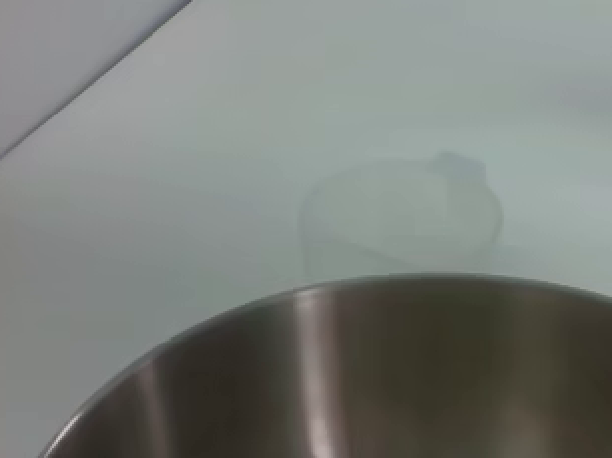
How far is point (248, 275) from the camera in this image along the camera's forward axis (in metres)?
0.529

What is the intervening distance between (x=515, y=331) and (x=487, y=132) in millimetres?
259

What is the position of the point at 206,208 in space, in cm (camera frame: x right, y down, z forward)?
(-4.7, -1.0, 57.5)

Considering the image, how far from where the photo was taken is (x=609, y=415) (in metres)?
0.372

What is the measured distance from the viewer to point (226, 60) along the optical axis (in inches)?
27.64

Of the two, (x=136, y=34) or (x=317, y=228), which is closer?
(x=317, y=228)

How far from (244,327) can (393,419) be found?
0.062 meters

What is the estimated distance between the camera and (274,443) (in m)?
0.373

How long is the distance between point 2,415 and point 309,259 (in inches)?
5.95

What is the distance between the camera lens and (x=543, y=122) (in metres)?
0.629

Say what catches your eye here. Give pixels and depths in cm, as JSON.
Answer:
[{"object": "emptied grain cup", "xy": [399, 216], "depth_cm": 56.3}]

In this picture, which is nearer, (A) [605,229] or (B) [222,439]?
(B) [222,439]

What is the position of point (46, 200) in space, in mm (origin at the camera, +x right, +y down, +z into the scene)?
(-124, -14, 585)

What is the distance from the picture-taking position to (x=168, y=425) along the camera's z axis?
34.6 cm

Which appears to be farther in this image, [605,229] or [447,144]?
[447,144]

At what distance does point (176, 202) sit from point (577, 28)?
27.8 centimetres

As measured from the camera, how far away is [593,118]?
63.1 cm

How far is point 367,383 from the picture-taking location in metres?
0.383
